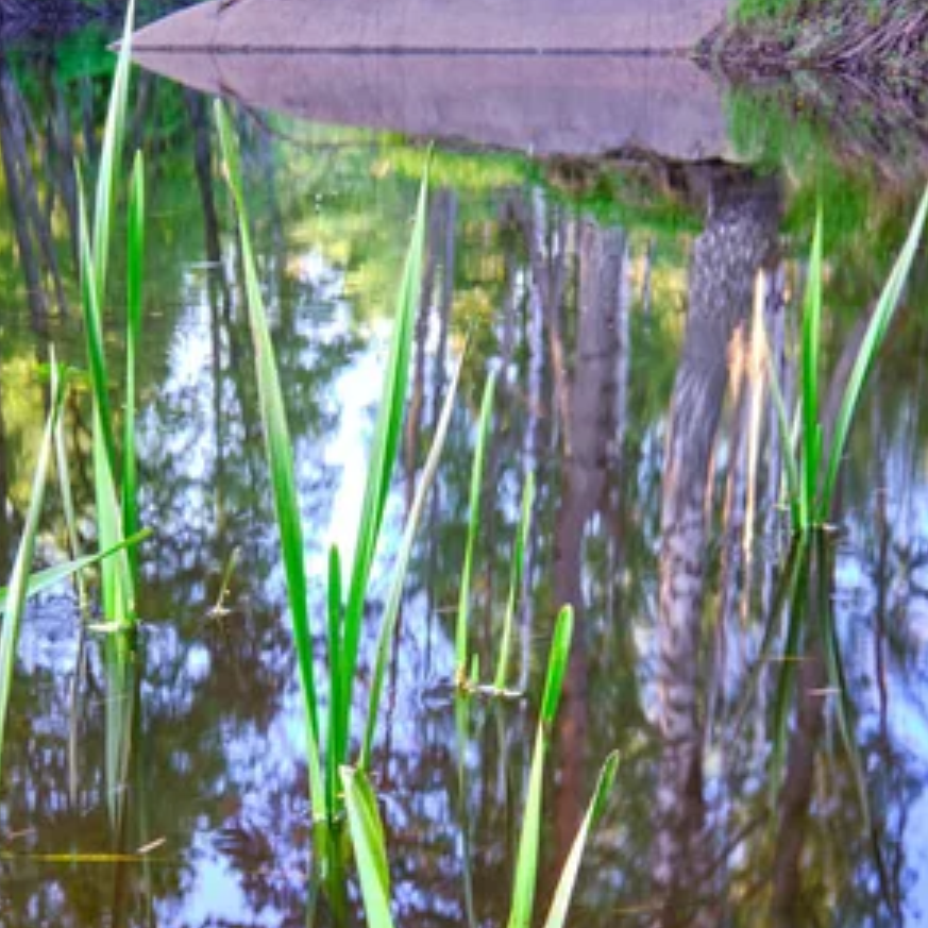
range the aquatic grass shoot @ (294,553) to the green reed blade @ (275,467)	0.06 m
